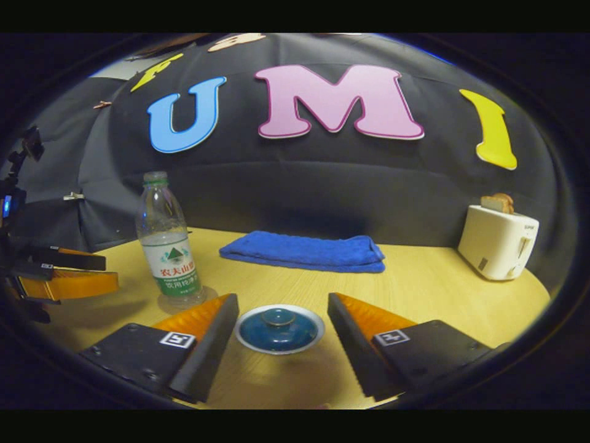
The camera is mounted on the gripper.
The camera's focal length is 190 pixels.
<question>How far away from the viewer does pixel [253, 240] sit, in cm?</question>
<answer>Roughly 45.4 cm</answer>
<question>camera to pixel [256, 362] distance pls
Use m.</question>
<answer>Roughly 0.126 m</answer>
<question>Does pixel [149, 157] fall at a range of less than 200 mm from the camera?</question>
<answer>No</answer>
